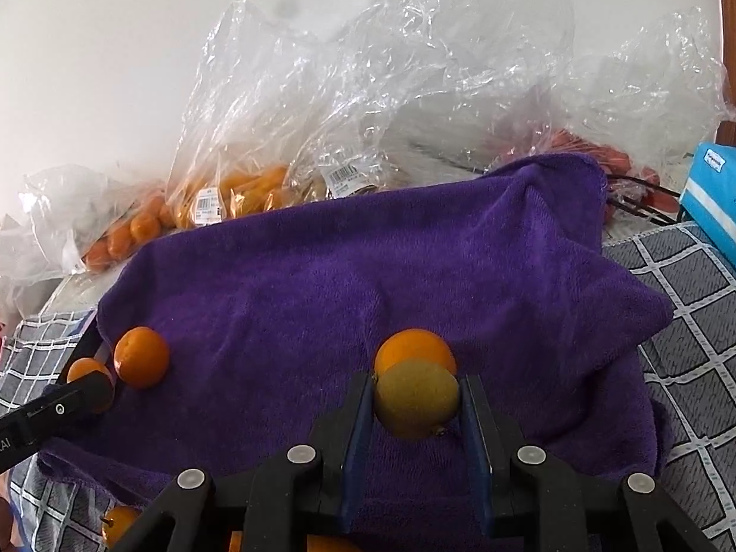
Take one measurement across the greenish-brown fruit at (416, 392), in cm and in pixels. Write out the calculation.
Actual size ≈ 2.5 cm
Edges: (414, 439), (419, 359)
Size in pixels = √((419 - 414)² + (439 - 359)²) = 80 px
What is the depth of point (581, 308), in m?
0.14
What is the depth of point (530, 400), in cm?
14.9
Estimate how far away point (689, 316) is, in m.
0.17
